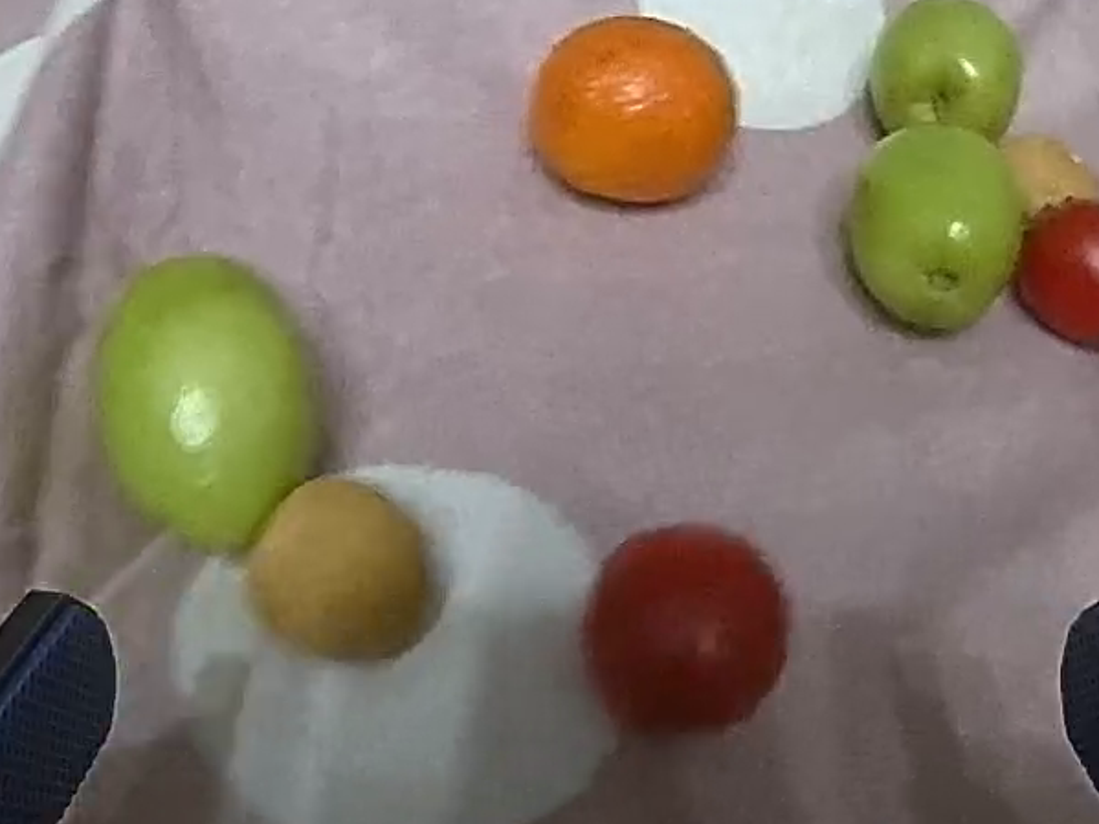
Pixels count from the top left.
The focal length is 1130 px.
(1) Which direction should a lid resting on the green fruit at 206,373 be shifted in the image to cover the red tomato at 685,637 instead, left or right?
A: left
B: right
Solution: B
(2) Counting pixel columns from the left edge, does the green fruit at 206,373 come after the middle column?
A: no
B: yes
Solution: A
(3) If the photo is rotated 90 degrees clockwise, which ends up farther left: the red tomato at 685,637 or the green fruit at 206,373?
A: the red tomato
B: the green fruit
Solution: A
